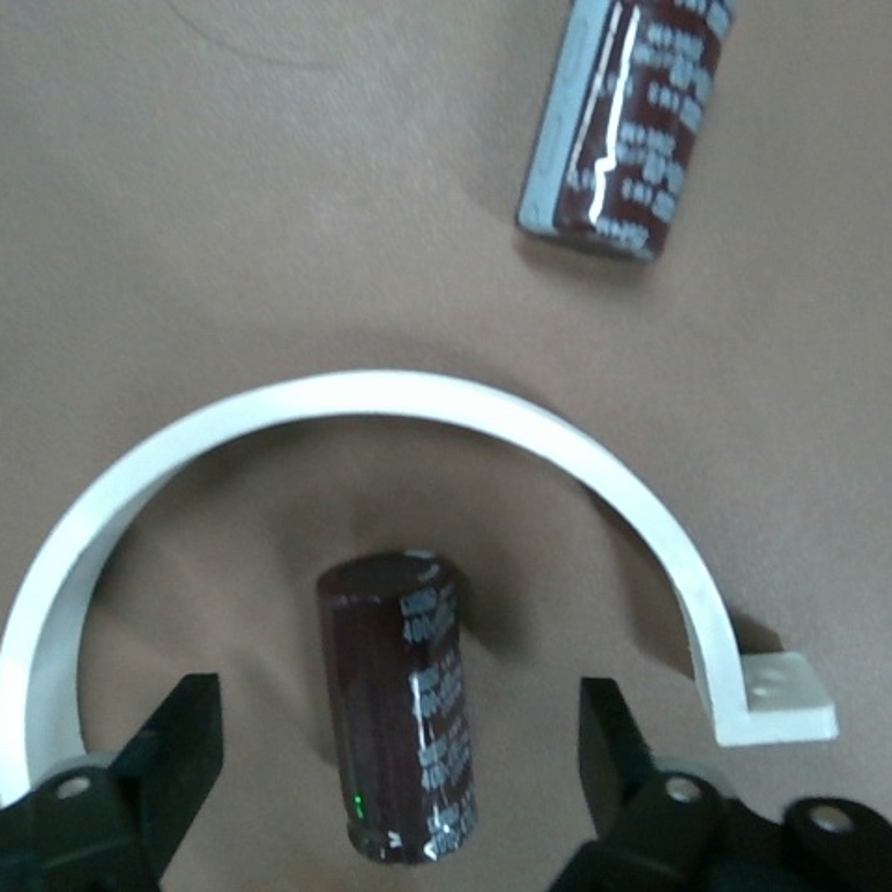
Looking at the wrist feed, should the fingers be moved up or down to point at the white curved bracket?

Up.

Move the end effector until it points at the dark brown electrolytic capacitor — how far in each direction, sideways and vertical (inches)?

Right by 0.1 inches, then up by 0.4 inches.

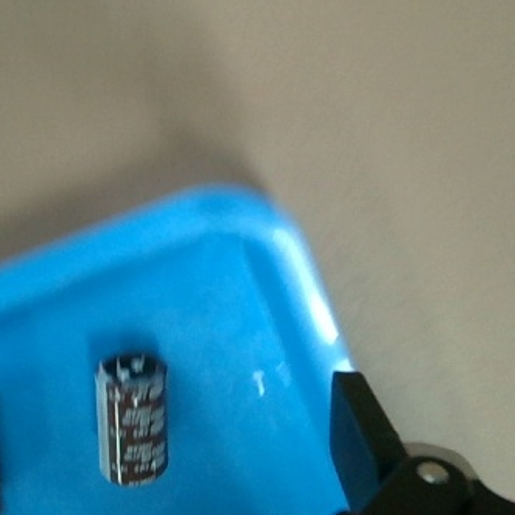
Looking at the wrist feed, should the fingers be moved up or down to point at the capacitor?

Down.

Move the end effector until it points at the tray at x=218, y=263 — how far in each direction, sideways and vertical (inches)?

Right by 0.9 inches, then up by 0.6 inches.

